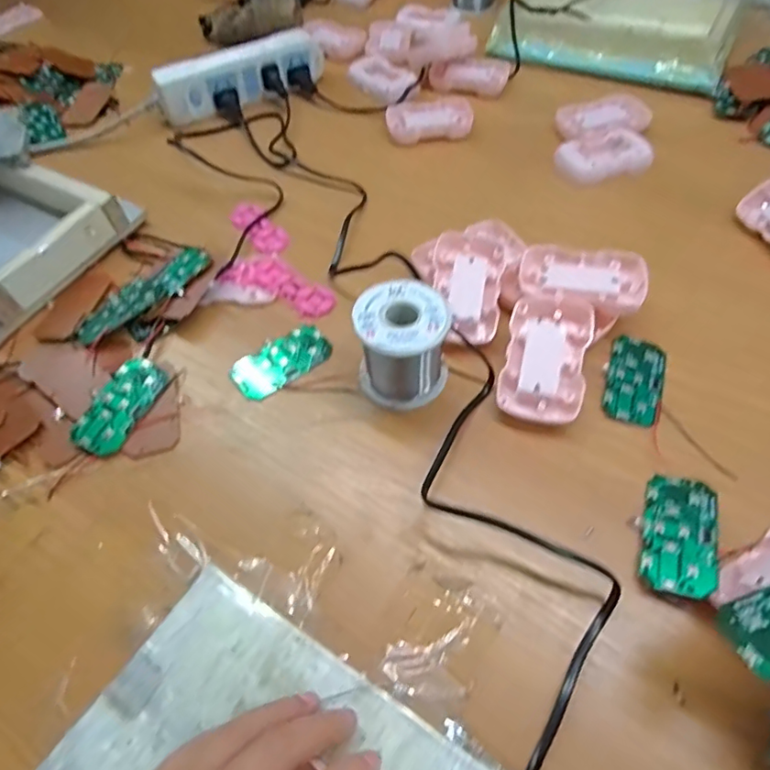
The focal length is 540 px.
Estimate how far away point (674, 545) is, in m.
0.307
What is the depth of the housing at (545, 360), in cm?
37.5
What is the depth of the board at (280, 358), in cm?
40.2
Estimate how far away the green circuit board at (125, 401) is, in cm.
38.0
